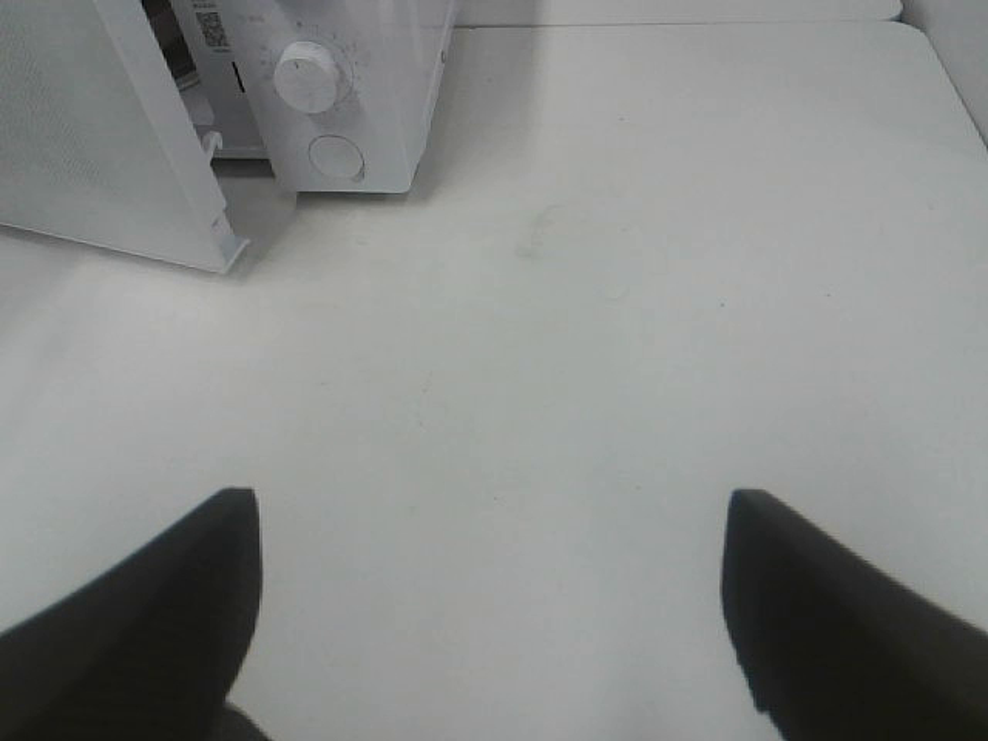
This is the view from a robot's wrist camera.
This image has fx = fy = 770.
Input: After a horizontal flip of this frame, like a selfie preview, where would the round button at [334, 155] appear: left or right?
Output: right
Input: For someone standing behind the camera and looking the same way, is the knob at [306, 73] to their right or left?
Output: left
